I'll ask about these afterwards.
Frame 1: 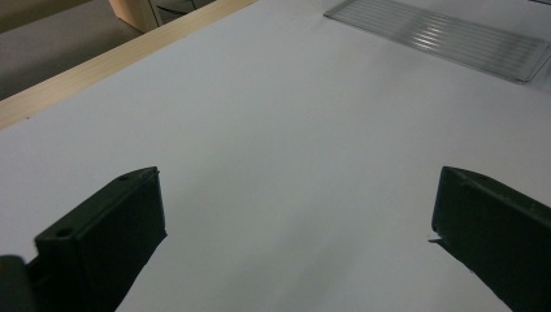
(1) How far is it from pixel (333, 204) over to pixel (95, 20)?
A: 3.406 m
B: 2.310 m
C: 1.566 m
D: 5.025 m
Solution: B: 2.310 m
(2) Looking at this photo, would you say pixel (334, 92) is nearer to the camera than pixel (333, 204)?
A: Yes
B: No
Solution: B: No
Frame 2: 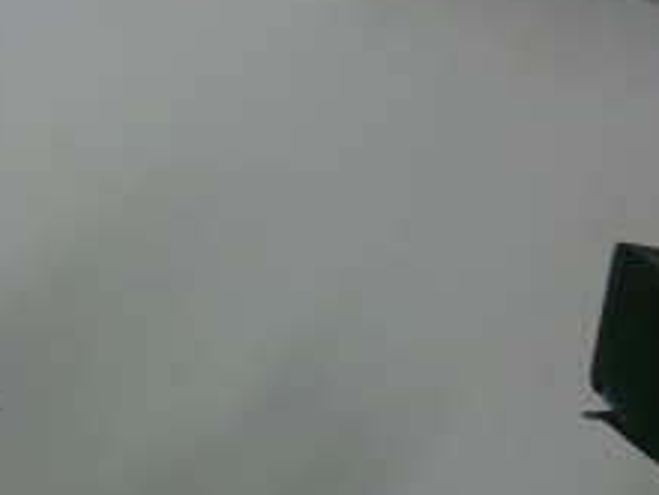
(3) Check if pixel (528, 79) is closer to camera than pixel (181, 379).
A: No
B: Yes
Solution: A: No
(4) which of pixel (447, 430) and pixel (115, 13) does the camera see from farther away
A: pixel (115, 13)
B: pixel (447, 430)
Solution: A: pixel (115, 13)
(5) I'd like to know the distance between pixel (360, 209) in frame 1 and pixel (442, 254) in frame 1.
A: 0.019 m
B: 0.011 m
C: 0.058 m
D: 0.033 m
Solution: C: 0.058 m
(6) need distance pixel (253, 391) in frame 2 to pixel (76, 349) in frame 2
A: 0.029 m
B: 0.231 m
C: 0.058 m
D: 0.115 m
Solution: C: 0.058 m
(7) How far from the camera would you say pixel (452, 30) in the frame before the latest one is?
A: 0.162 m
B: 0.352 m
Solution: B: 0.352 m
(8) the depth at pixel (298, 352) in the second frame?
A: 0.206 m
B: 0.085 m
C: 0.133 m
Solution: A: 0.206 m
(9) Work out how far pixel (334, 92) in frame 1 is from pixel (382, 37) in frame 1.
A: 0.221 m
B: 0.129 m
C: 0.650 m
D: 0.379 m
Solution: B: 0.129 m
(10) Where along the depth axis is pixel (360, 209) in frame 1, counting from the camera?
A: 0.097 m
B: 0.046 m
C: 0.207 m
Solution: C: 0.207 m
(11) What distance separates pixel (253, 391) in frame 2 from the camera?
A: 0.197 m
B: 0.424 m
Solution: A: 0.197 m
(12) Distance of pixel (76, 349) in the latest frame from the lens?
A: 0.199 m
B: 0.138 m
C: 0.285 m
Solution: A: 0.199 m
